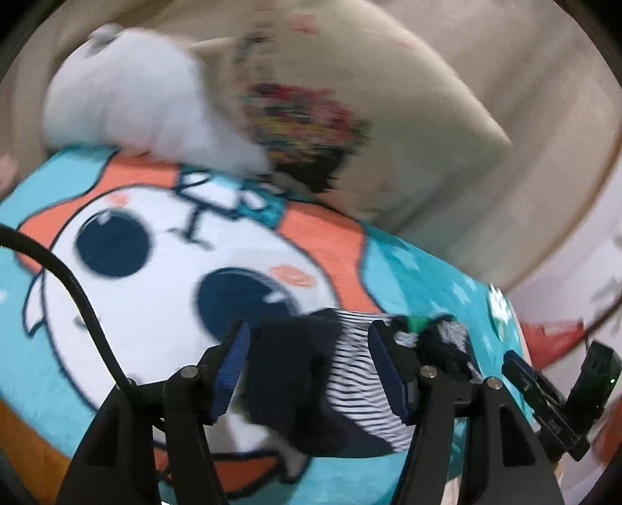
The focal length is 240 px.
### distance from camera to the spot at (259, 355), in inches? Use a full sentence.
The spot at (259, 355) appears at a camera distance of 6.7 in.

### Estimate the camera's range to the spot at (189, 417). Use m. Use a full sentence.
The distance between the lens and the spot at (189, 417) is 0.053 m.

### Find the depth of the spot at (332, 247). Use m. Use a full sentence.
In this image, the depth of the spot at (332, 247) is roughly 0.323 m.

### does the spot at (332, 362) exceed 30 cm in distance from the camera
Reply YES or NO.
NO

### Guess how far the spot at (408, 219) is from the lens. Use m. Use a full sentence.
In camera coordinates, the spot at (408, 219) has a depth of 0.436 m.

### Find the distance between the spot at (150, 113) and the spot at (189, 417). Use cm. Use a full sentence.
The spot at (189, 417) lies at a distance from the spot at (150, 113) of about 32.6 cm.

